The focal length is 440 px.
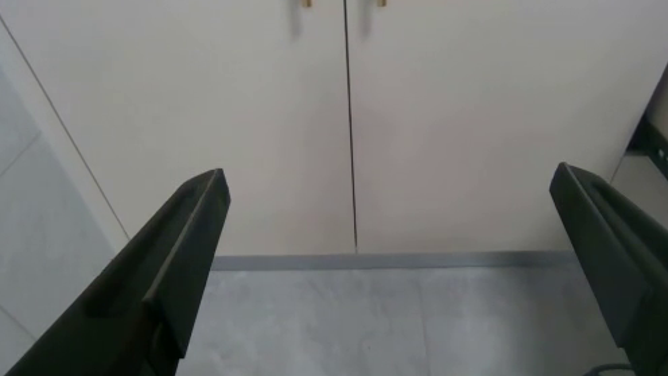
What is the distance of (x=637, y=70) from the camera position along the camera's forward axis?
0.534 metres

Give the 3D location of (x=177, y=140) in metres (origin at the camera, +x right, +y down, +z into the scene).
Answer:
(-0.224, -0.067, 0.636)

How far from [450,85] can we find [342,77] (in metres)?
0.141

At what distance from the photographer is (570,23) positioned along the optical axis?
50.2cm

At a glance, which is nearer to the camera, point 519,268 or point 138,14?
point 138,14

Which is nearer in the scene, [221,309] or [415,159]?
[415,159]

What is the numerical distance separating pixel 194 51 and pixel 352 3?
20.2 cm

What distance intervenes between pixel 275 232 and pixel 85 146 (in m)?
0.315

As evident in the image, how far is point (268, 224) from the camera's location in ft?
2.454

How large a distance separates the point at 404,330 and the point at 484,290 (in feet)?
0.603

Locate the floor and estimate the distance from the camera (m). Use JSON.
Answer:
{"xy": [375, 330], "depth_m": 0.787}

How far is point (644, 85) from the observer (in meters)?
0.546

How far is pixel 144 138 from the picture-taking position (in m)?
0.634

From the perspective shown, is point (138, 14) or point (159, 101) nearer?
point (138, 14)

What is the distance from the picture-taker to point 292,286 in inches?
34.41

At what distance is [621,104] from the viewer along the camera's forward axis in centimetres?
56.6

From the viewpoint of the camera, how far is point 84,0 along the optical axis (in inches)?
20.08

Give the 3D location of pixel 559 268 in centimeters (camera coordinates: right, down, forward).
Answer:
(46.2, 16.6, 85.0)
